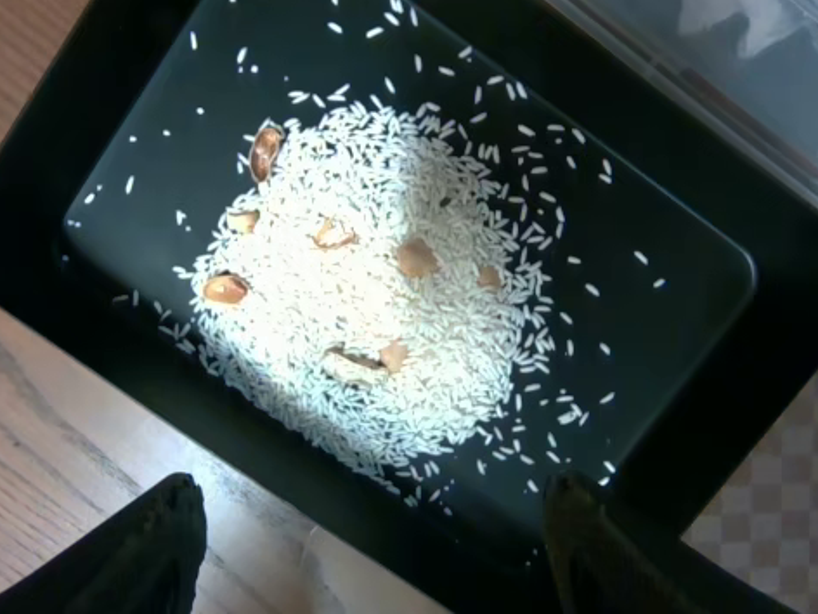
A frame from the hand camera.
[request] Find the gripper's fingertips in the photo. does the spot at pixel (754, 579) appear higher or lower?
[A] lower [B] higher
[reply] A
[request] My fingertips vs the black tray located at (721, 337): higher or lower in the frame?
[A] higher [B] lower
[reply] B
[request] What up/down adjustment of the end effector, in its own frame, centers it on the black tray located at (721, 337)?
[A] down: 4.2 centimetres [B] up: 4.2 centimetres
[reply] A
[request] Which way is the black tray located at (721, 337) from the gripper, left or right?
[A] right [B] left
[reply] A
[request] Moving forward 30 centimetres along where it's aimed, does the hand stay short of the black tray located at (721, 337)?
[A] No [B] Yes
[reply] A
